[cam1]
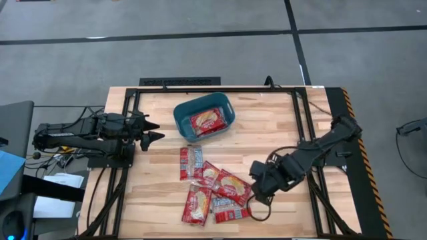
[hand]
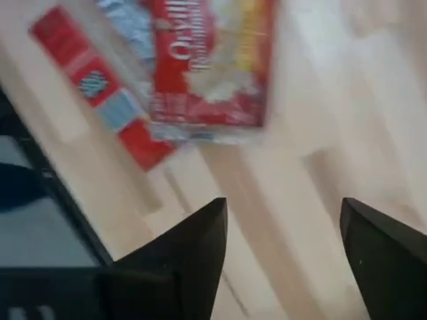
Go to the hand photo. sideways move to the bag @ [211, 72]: 5.1cm to the left
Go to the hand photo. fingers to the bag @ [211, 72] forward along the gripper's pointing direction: 16.9cm
